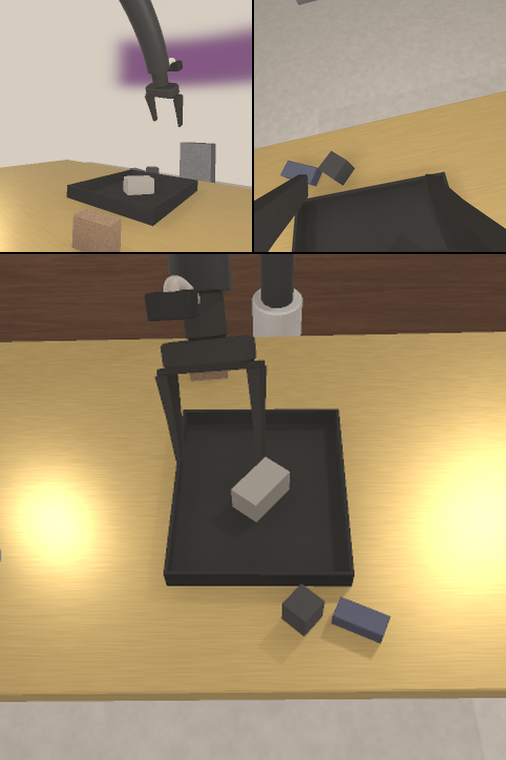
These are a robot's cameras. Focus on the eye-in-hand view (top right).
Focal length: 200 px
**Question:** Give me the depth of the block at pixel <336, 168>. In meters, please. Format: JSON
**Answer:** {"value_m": 0.323}

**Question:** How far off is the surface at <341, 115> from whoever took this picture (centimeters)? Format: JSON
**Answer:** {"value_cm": 156.0}

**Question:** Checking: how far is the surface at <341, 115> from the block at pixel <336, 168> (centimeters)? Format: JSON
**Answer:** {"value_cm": 126.7}

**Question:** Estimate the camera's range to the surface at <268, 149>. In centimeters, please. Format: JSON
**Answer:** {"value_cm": 41.9}

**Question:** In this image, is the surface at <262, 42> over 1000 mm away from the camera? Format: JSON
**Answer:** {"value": true}

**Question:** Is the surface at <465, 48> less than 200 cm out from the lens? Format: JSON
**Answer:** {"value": true}

